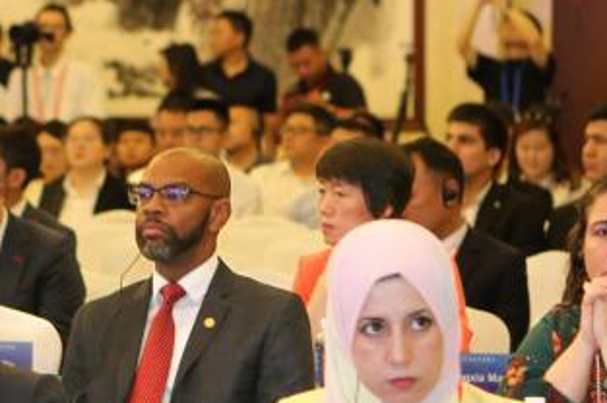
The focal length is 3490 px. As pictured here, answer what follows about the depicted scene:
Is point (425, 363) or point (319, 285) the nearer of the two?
point (425, 363)

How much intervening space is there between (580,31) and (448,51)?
0.85m

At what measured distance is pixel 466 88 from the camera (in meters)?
21.8

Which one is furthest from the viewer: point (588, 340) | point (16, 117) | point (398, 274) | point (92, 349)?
point (16, 117)

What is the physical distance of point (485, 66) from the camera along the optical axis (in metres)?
20.4

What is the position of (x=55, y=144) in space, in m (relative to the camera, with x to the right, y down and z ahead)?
(-1.21, -0.28, 16.93)

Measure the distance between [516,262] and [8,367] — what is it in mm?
4910

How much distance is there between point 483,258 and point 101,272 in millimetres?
2830

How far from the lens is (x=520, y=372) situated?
7270 mm

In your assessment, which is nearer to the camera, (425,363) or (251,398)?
(425,363)

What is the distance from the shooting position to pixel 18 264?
1100 cm

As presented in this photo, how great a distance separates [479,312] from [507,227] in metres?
3.80

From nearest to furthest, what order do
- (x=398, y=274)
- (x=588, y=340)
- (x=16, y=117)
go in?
(x=398, y=274) → (x=588, y=340) → (x=16, y=117)

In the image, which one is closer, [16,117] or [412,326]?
[412,326]

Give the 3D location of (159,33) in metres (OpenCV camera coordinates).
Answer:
(-0.94, -1.10, 22.79)

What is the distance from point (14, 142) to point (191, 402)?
16.6ft

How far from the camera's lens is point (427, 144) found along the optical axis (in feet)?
35.5

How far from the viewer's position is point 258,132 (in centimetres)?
1894

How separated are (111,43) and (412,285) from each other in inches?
694

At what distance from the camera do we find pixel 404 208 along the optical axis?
31.1 feet

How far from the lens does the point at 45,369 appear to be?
9064mm

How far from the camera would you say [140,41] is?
22.8 meters

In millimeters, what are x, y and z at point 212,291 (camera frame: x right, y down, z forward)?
(-216, 214, 8281)
